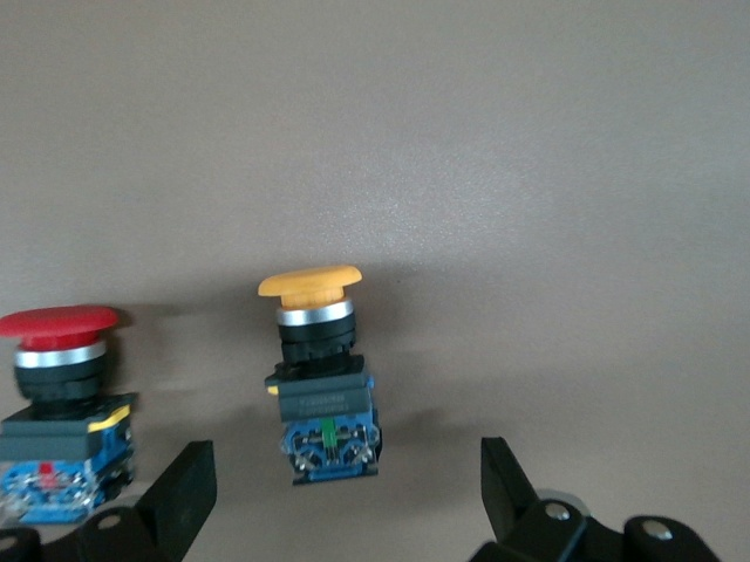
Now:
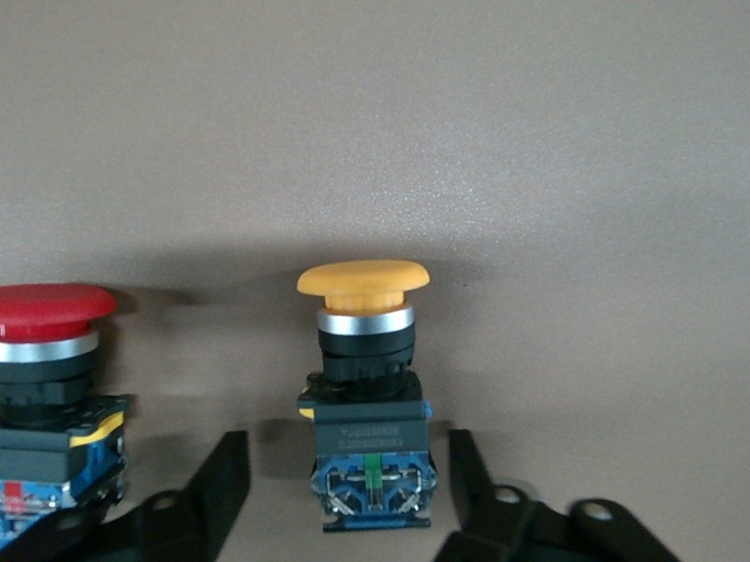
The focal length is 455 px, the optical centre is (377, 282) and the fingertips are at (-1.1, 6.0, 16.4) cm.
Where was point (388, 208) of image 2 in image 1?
[331, 225]
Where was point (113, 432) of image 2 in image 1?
[121, 421]
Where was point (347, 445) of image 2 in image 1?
[305, 412]
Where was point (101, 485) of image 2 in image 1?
[114, 466]
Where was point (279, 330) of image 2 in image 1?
[250, 330]
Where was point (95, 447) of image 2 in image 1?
[108, 433]
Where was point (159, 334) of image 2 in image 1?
[155, 341]
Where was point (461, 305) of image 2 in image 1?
[398, 298]
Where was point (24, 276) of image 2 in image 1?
[43, 302]
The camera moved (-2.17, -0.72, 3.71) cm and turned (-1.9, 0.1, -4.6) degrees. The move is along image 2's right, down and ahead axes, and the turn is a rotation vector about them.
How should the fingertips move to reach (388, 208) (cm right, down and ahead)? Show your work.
Match in image 1: (331, 225)
Lens distortion: small
Without the rotation = (331, 225) rotated by (1.9, -0.1, 4.6) degrees = (335, 206)
Shift in x = 335 - 388 = -53 px
Pixels from centre = 335 - 377 = -42 px
Depth = (focal length * move right - pixels from centre * move ahead) / shift = (455 * (-2.17) - (-42) * 3.71) / (-53) = (-987.35 - (-155.82)) / (-53) = -831.53 / (-53) = 15.7 cm
Right of the camera = (x - centre x) * depth / focal length = (388 - 377) * 15.7 / 455 = 0.4 cm
Down from the camera = (y - centre y) * depth / focal length = (208 - 282) * 15.7 / 455 = -2.6 cm
Offset = (right, down, depth) - fingertips = (0.4, -2.6, 15.7) - (-1.1, 6.0, 16.4) = (1.5, -8.6, -0.7) cm
Between the fingers? no
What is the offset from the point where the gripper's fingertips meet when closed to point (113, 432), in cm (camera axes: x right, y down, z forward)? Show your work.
Match in image 1: (121, 421)
Lens distortion: small
Without the rotation = (121, 421) rotated by (1.9, -0.1, 4.6) degrees = (113, 384)
Shift in y = 384 - 432 = -48 px
Pixels from centre = 384 - 282 = 102 px
Depth = (focal length * move down - pixels from centre * move ahead) / shift = (455 * (-0.72) - 102 * 3.71) / (-48) = (-327.6 - 378.42) / (-48) = -706.02 / (-48) = 14.7 cm
Right of the camera ~ -8.7 cm
Down from the camera ~ 4.9 cm
Offset = (right, down, depth) - fingertips = (-8.7, 4.9, 14.7) - (-1.1, 6.0, 16.4) = (-7.6, -1.1, -1.7) cm
Between the fingers? no
